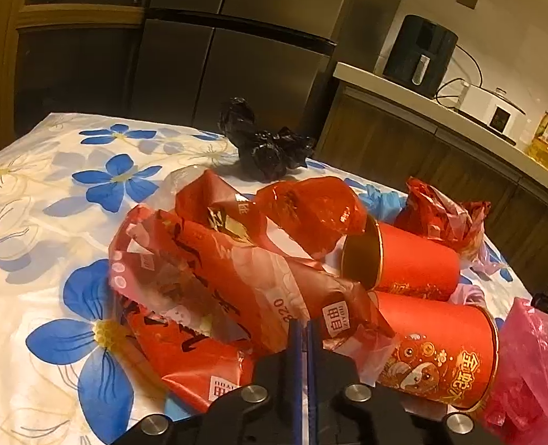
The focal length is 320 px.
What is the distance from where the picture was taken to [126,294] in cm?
13.8

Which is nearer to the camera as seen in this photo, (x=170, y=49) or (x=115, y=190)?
(x=115, y=190)

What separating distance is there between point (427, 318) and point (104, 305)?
18.4 cm

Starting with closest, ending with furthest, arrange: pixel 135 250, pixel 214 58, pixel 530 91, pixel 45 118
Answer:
pixel 135 250
pixel 45 118
pixel 214 58
pixel 530 91

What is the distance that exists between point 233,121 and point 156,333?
9.16 inches

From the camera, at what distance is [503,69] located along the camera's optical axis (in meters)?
1.03

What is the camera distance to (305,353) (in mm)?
99

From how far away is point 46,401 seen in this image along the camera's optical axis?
0.11 m

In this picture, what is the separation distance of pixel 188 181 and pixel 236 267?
0.07 m

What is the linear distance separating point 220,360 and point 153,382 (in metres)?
0.04

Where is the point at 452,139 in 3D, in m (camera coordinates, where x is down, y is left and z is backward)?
(-0.248, -0.502, -0.807)

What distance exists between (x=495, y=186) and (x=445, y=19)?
2.781 ft

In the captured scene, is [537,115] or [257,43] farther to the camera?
[537,115]

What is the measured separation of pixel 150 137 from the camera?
0.40 metres

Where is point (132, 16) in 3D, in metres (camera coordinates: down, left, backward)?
(-0.771, 0.540, -0.941)

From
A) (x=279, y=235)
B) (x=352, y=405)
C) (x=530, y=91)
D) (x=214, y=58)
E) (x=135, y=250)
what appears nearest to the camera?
(x=352, y=405)

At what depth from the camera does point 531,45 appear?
0.92m

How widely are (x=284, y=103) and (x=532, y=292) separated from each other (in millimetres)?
1010

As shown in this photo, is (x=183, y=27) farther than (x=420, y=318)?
Yes

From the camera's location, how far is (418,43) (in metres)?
0.98

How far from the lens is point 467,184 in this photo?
32.67 inches

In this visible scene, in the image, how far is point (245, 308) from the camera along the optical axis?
0.13 meters

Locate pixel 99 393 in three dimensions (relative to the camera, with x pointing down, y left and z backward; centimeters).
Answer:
(7.7, 8.4, -12.1)
